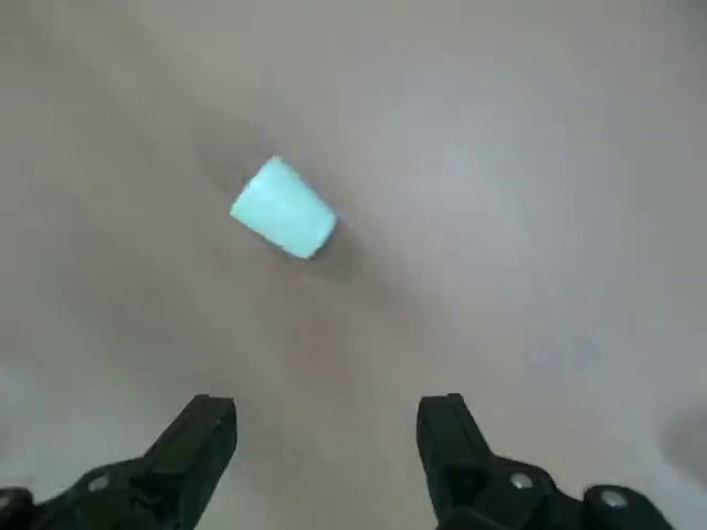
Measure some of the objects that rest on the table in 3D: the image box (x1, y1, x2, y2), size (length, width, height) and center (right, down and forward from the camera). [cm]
1. light blue cup: [230, 157, 337, 258]; [8.4, 6.7, 6.8]; [-5.8, -5.2, 41.7] cm

